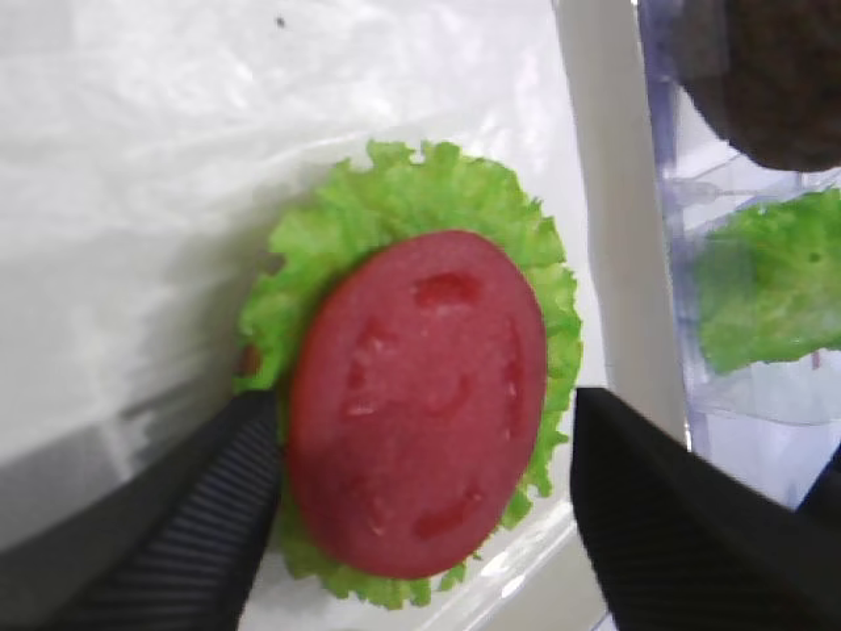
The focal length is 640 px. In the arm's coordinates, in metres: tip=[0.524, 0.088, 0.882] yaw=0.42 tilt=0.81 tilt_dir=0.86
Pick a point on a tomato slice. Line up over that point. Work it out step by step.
Tomato slice: at (418, 384)
Going straight down, the gripper lands at: (350, 411)
Offset right in the picture ~ 0.020 m
Offset up in the picture ~ 0.002 m
Picture right, in the arm's axes = (cos(yaw), sin(yaw)) = (cos(0.42), sin(0.42)) = (0.913, 0.408)
Picture up, in the arm's axes = (-sin(yaw), cos(yaw)) = (-0.408, 0.913)
Move = offset right * picture right + offset up * picture up = 0.020 * (0.913, 0.408) + 0.002 * (-0.408, 0.913) = (0.017, 0.010) m
Target = tip + move = (0.524, 0.088) + (0.017, 0.010) = (0.541, 0.098) m
Length of the move = sqrt(0.017**2 + 0.010**2) = 0.01972 m
Already lined up (within 0.02 m)? 0.01972 < 0.02, so yes
